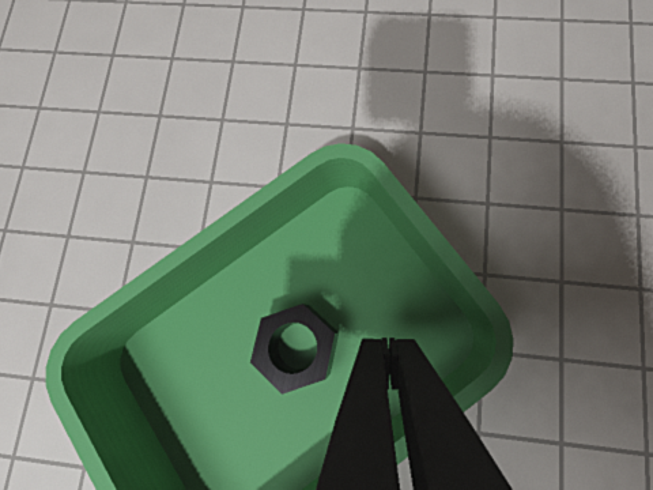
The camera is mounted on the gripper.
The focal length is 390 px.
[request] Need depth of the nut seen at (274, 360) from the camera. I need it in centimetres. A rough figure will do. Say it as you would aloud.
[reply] seventeen centimetres
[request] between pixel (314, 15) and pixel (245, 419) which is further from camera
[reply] pixel (314, 15)
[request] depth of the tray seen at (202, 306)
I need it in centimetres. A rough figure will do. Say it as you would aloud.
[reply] nineteen centimetres
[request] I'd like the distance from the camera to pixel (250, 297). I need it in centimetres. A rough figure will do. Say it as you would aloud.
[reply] nineteen centimetres
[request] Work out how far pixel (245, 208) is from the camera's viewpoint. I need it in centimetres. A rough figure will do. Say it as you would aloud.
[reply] sixteen centimetres
